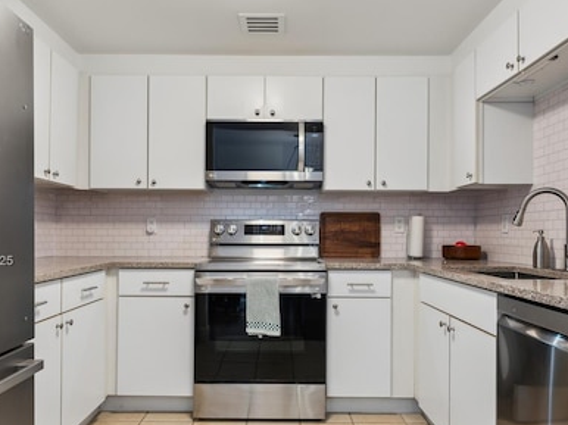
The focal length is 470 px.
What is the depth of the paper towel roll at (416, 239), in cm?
314.6
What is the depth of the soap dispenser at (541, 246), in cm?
229.2
